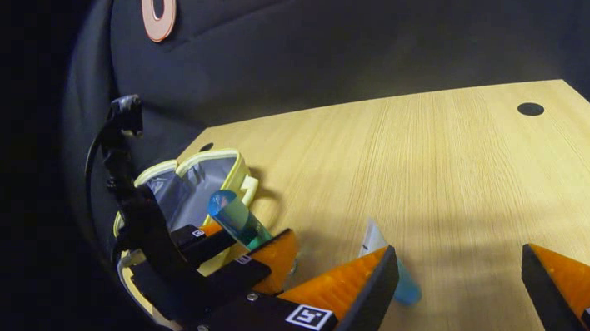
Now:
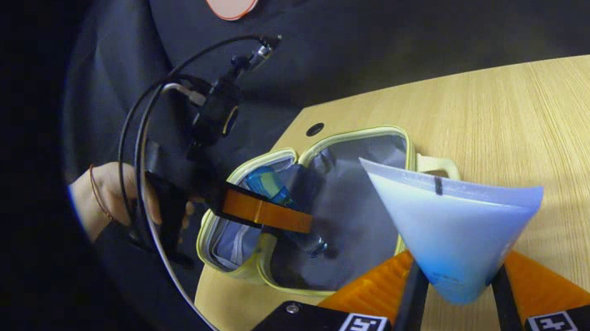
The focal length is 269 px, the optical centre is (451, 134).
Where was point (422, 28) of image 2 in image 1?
[286, 62]
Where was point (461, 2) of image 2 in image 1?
[315, 38]
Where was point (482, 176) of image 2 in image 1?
[292, 202]
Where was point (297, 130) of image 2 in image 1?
[195, 146]
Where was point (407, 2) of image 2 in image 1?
[274, 38]
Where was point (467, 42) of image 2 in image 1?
[324, 76]
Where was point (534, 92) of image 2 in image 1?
[374, 126]
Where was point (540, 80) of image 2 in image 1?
[384, 114]
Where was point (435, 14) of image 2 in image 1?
[295, 50]
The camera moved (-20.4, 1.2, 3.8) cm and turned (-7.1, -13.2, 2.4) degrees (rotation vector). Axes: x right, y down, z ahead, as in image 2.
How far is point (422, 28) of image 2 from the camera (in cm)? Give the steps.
In image 1: (286, 62)
Lens distortion: too large to triangulate
Depth ≈ 52.7 cm
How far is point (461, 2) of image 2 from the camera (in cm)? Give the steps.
In image 1: (315, 38)
Lens distortion: too large to triangulate
Depth ≈ 47.1 cm
